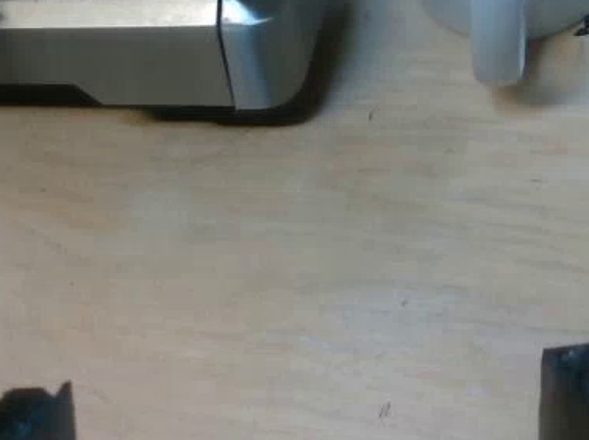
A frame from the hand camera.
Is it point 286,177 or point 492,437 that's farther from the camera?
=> point 286,177
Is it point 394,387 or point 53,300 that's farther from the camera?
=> point 53,300
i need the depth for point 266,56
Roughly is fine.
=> about 338 mm
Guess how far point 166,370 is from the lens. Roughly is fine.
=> about 322 mm
